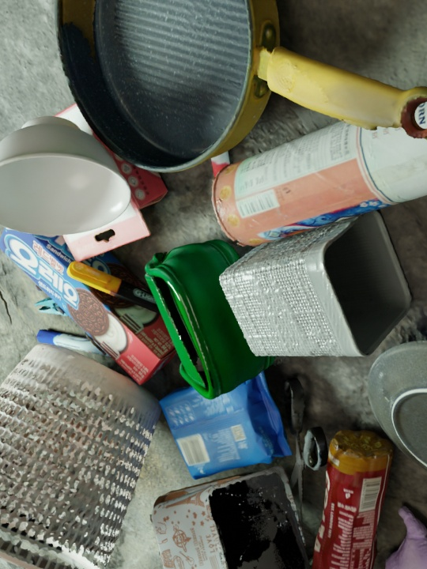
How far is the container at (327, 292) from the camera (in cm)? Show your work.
Edges: (238, 324), (402, 269)
Physical span ≈ 13.7 cm
Span in the image = √((402 - 238)² + (324 - 269)²) = 173 px
Focal length ≈ 730 px
Distance from the camera = focal length · physical span / span in the image = 730 · 13.7 / 173 = 57.8 cm
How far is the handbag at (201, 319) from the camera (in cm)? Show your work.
Edges: (180, 246), (233, 389)
Physical span ≈ 13.7 cm
Span in the image = √((233 - 180)² + (389 - 246)²) = 153 px
Distance from the camera = focal length · physical span / span in the image = 730 · 13.7 / 153 = 65.4 cm
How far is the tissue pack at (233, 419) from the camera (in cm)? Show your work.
Edges: (174, 441), (279, 410)
Physical span ≈ 10.8 cm
Span in the image = √((279 - 174)² + (441 - 410)²) = 109 px
Distance from the camera = focal length · physical span / span in the image = 730 · 10.8 / 109 = 72.3 cm
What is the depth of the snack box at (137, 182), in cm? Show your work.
Edges: (75, 104), (75, 260)
Physical span ≈ 14.3 cm
Span in the image = 260 - 104 = 156 px
Distance from the camera = focal length · physical span / span in the image = 730 · 14.3 / 156 = 66.9 cm
